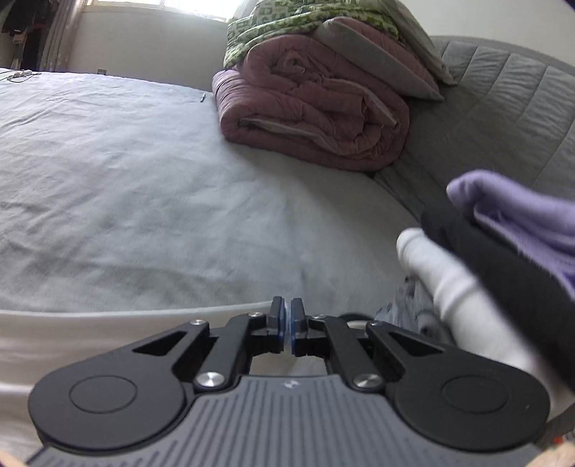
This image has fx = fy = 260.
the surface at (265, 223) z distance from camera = 32.8 centimetres
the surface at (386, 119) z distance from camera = 62.9 centimetres
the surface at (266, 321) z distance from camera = 9.8 centimetres
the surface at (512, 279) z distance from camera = 8.1 centimetres
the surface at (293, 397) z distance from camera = 5.2 centimetres
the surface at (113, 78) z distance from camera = 79.4 centimetres
